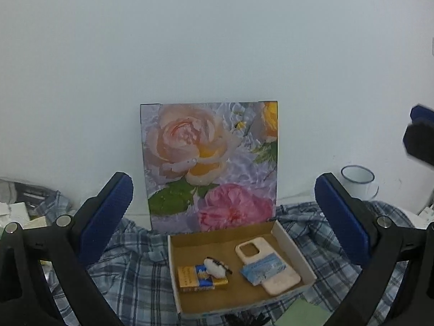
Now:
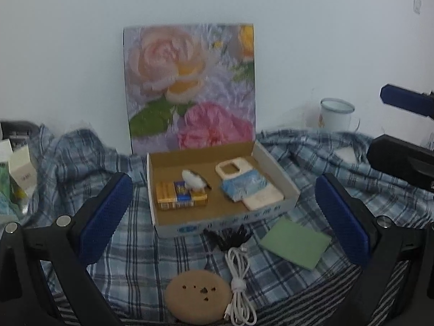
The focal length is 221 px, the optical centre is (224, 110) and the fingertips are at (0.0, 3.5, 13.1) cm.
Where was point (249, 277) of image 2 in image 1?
out of view
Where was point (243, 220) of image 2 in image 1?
[262, 304]
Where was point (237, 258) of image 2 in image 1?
out of view
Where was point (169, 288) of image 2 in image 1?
out of view
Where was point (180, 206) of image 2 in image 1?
[201, 290]
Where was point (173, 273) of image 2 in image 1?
out of view
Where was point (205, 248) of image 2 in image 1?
out of view
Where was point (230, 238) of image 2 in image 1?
[250, 324]
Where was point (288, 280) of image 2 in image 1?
out of view
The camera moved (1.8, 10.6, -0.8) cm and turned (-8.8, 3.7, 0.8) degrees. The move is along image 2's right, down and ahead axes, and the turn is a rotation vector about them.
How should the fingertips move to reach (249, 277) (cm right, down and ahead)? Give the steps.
Match in image 1: out of view, so can't triangulate
Depth by eye ≈ 23.3 cm
Right of the camera ≈ 3.4 cm
Down from the camera ≈ 22.4 cm
Offset = (right, down, depth) − fingertips = (3.4, 22.4, 23.3) − (0.0, 3.5, 13.1) = (3.4, 18.9, 10.2) cm
Between the fingers? no
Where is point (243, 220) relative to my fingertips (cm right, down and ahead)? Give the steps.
Match in image 1: (262, 304)
Lens distortion: too large to triangulate
Depth by eye ≈ 31.2 cm
Right of the camera ≈ 3.0 cm
Down from the camera ≈ 17.2 cm
Offset = (right, down, depth) − fingertips = (3.0, 17.2, 31.2) − (0.0, 3.5, 13.1) = (3.0, 13.7, 18.1) cm
Between the fingers? no
